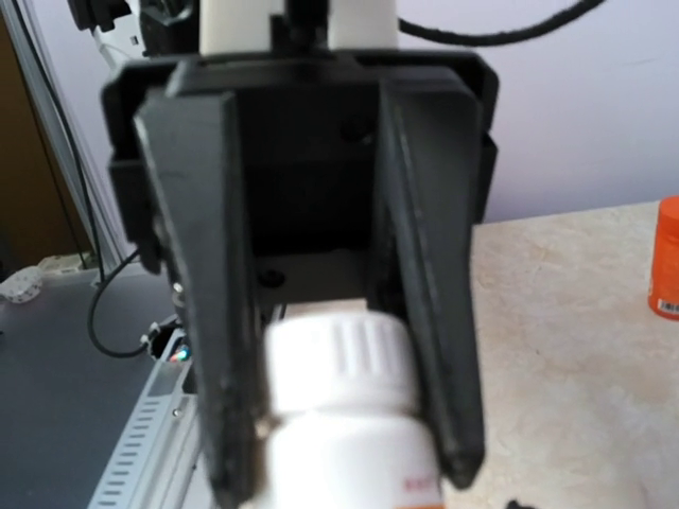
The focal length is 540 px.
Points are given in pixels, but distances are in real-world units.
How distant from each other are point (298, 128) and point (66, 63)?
26.61 inches

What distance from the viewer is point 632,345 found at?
447mm

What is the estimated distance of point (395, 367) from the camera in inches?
3.30

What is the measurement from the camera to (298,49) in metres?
0.14

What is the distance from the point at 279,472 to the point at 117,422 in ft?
1.58

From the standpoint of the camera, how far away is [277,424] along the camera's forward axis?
0.08 m

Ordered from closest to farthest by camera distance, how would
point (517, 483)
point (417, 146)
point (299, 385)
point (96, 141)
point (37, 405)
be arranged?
point (299, 385), point (417, 146), point (517, 483), point (37, 405), point (96, 141)

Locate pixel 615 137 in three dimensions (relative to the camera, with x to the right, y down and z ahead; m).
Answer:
(0.381, -0.159, 0.674)

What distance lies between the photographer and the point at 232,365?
8.1 cm

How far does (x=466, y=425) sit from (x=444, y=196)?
0.137 ft

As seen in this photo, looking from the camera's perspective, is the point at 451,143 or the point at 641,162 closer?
the point at 451,143

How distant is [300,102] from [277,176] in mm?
23

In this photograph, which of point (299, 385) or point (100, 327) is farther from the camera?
point (100, 327)

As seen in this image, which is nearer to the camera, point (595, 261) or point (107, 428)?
point (107, 428)

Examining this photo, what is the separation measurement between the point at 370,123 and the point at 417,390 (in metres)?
0.06

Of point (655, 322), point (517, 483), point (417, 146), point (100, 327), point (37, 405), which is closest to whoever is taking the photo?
point (417, 146)

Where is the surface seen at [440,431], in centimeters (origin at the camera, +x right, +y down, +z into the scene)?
(1.7, 2.7, 8.1)

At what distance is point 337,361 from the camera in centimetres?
8.2

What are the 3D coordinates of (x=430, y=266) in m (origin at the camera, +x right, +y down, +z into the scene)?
(0.016, 0.002, 0.092)

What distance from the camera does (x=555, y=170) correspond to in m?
0.70

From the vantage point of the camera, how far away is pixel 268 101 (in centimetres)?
11.3

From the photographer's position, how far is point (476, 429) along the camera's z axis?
0.08 meters

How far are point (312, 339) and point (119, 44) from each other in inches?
16.67
